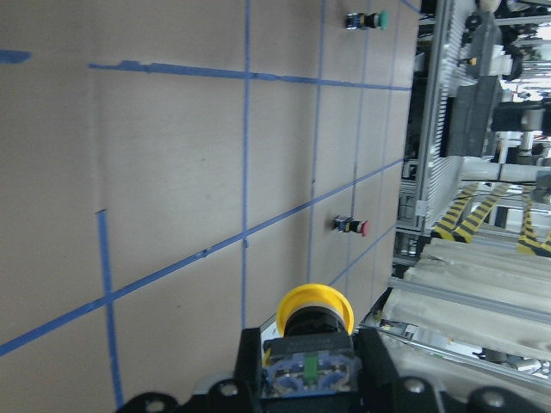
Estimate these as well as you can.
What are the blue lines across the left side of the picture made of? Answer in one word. tape
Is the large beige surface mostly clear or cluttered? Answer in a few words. mostly clear
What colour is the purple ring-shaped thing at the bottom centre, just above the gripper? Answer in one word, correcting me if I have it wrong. yellow
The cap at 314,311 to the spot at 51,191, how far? Going straight from the cap at 314,311 to the spot at 51,191 covers 27.7 centimetres.
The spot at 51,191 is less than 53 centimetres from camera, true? yes
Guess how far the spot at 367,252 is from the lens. The depth of the spot at 367,252 is 117.8 centimetres.
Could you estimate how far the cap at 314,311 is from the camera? The distance from the camera to the cap at 314,311 is 18.5 centimetres.
